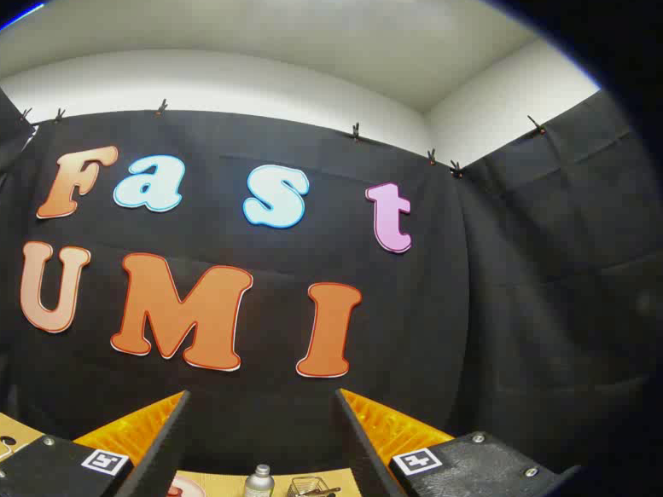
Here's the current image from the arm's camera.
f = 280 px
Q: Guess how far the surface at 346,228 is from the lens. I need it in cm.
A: 91.3 centimeters
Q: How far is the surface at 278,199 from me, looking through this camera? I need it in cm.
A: 86.5 centimeters
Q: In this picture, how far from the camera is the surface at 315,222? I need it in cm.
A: 87.9 centimeters
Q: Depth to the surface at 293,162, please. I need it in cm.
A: 94.8 centimeters
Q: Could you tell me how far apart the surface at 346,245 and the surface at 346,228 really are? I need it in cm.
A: 7.2 centimeters
